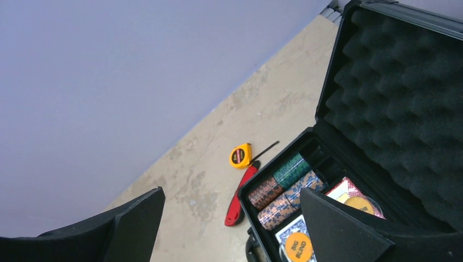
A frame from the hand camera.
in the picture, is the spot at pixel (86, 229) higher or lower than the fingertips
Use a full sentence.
The spot at pixel (86, 229) is lower in the picture.
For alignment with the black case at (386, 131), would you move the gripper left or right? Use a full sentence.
The lateral correction needed for the black case at (386, 131) is to the right.
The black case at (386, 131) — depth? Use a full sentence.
Along the camera's viewing axis, the black case at (386, 131) is 12.9 inches out.
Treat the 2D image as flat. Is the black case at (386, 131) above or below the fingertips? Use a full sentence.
The black case at (386, 131) appears above the fingertips in the 2D image.
